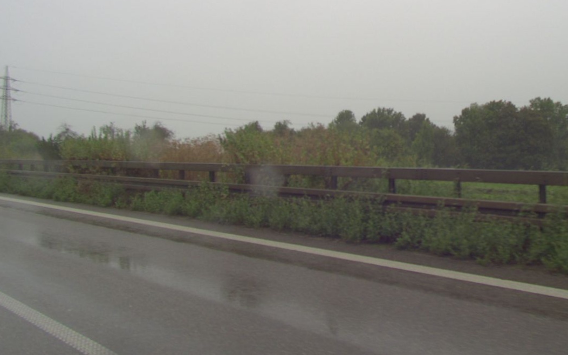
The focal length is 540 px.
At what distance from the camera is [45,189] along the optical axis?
18.3 metres

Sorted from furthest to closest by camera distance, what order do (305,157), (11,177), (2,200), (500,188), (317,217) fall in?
(11,177) → (2,200) → (305,157) → (317,217) → (500,188)

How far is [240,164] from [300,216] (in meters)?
2.38

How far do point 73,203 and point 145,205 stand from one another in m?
3.88

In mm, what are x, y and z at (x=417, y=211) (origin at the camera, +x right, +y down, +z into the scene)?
(2020, 513, 8005)

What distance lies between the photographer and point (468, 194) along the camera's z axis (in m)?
7.84

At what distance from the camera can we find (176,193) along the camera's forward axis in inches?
520

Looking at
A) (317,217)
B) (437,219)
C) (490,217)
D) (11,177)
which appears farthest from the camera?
(11,177)

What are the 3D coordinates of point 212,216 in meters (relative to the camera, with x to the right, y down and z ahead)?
(-1.38, 0.75, 11.19)

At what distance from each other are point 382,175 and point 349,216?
0.85 meters

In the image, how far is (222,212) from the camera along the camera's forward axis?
11.2 meters

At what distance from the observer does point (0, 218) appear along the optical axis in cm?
1335

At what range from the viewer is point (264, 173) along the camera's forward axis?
1103 centimetres

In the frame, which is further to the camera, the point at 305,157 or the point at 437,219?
the point at 305,157

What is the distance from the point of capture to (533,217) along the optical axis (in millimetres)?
6597

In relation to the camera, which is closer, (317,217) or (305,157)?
(317,217)

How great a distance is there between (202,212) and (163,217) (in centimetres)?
97

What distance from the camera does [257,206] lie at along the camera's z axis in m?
10.4

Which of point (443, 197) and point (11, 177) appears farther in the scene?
point (11, 177)

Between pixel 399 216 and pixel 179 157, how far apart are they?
7.56 m

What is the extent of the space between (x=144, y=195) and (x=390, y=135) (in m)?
64.5

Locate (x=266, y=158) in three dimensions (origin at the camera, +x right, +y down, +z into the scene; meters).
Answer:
(-0.34, -0.39, 11.43)

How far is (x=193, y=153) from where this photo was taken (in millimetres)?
14462
